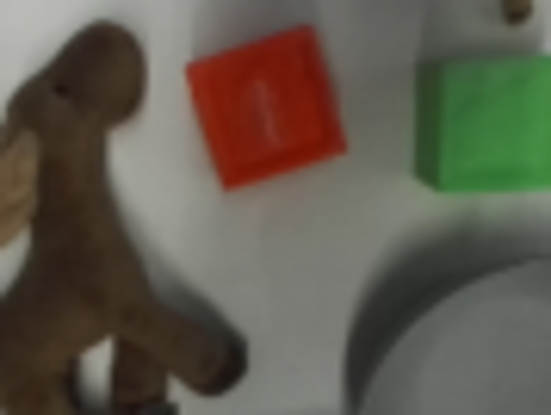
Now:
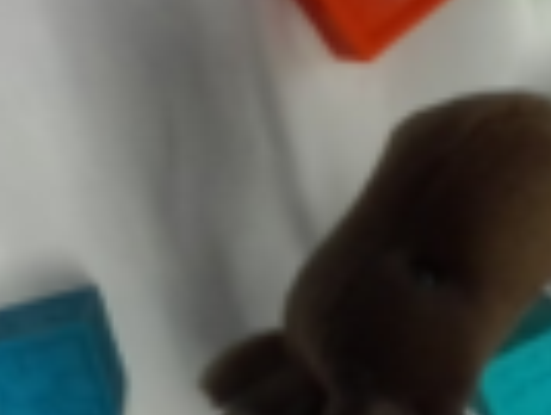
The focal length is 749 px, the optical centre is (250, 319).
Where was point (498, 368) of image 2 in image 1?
out of view
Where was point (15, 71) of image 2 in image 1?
out of view
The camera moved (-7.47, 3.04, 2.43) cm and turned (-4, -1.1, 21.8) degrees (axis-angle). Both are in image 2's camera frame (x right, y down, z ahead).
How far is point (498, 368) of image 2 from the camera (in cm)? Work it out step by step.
Same point in image 1: out of view, so can't triangulate
Depth ≈ 34.7 cm
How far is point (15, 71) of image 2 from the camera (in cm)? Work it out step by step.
Same point in image 1: out of view, so can't triangulate
Depth ≈ 33.2 cm
